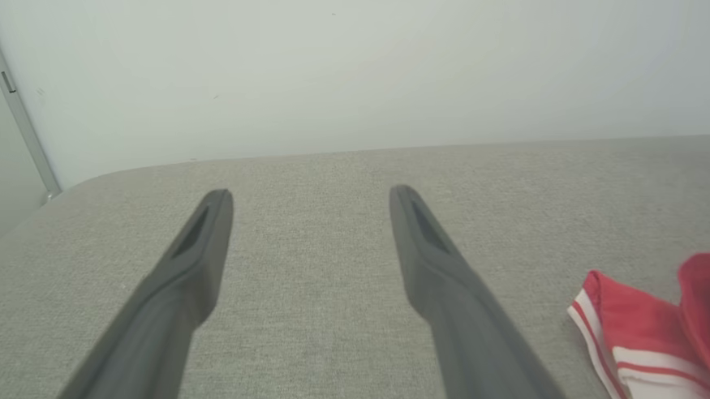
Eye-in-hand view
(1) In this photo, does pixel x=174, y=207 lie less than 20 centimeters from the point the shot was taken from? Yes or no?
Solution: no
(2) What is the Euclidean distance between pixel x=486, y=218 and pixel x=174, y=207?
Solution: 31.2 centimeters
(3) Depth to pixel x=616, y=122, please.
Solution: 69.6 centimeters
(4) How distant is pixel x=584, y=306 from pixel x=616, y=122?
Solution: 58.5 centimeters
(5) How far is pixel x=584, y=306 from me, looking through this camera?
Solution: 24.4 centimeters
